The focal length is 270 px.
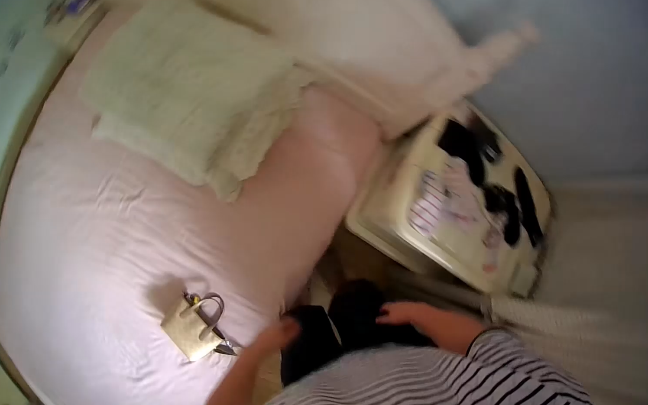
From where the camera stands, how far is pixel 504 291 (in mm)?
602

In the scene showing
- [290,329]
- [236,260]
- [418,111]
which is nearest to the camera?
[290,329]

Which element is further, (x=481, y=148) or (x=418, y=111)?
(x=418, y=111)

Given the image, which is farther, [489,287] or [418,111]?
[418,111]

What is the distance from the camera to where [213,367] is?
2.441 feet

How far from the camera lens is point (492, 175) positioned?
631 millimetres

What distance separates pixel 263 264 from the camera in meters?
0.823

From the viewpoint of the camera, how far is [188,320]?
692mm

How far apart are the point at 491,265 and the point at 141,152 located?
3.703ft

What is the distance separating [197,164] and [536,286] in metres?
1.100

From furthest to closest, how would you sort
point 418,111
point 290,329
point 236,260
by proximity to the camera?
point 236,260 > point 418,111 > point 290,329

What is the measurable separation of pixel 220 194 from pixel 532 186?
101.5cm

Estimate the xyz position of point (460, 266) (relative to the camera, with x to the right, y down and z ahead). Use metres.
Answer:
(0.347, 0.155, 0.595)

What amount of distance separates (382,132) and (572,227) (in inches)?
31.19

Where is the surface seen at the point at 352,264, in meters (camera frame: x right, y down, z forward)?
(0.136, 0.297, 1.241)

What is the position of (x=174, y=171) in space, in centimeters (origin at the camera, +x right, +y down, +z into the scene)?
(-48.1, -10.9, 75.9)

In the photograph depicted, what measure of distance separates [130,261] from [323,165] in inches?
29.83

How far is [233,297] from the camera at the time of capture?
2.569 feet

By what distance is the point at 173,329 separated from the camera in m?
0.673

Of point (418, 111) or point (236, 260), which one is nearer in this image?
point (418, 111)

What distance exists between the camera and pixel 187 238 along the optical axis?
77.6 cm

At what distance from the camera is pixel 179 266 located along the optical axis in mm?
767

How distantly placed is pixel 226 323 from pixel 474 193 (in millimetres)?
835
